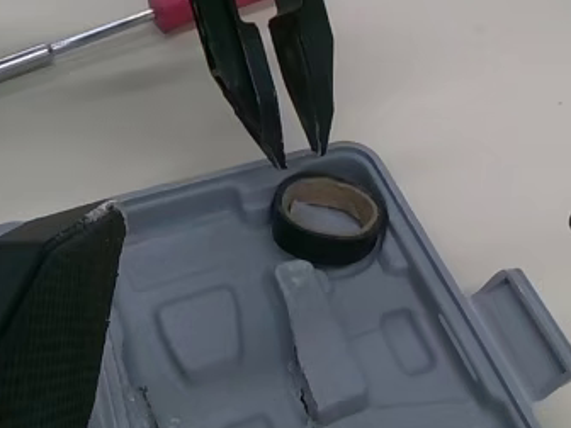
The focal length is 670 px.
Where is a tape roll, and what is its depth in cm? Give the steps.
Pixel: (322, 248)
Edges: (274, 201), (377, 239)
Size in pixels = √((377 - 274)² + (239 - 201)²) = 110 px
Real size ≈ 4.1 cm
Depth = focal length × real size / size in pixels = 670 × 4.1 / 110 = 25.0 cm
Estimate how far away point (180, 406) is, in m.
0.213
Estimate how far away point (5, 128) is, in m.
0.290
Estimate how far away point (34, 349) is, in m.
0.069
